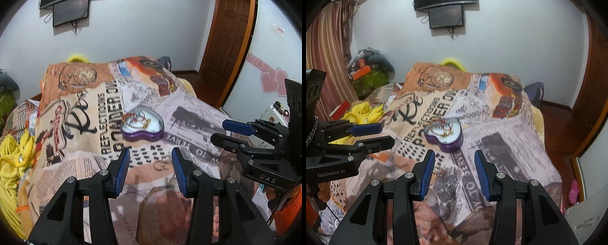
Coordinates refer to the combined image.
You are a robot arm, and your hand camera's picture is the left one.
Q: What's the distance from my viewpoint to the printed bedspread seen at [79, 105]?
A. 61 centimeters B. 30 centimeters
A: B.
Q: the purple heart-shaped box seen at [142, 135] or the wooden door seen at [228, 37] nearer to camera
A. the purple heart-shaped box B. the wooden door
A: A.
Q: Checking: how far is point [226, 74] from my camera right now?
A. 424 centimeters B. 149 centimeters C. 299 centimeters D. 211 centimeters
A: B.
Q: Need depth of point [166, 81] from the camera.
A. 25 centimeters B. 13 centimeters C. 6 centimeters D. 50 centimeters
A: D.
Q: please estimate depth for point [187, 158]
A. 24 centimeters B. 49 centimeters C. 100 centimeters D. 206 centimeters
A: A.
